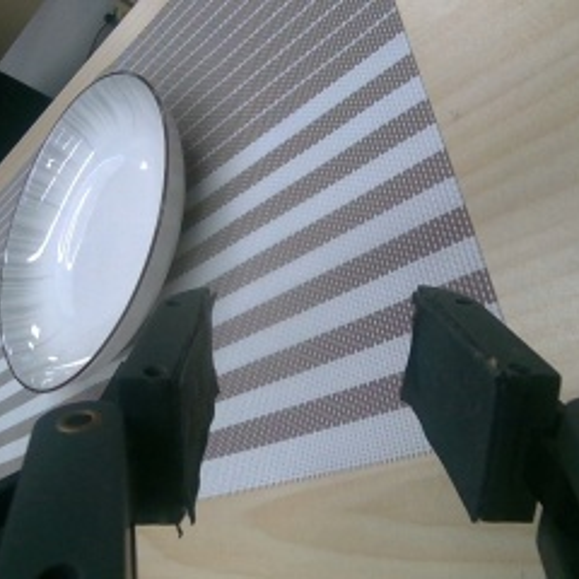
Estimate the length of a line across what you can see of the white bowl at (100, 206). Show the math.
Real size ≈ 17.2 cm
Edges: (41, 389), (144, 82)
Size in pixels = √((144 - 41)² + (389 - 82)²) = 324 px
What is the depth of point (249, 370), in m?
0.220
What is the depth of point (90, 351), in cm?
29.7
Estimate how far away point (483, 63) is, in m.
0.174
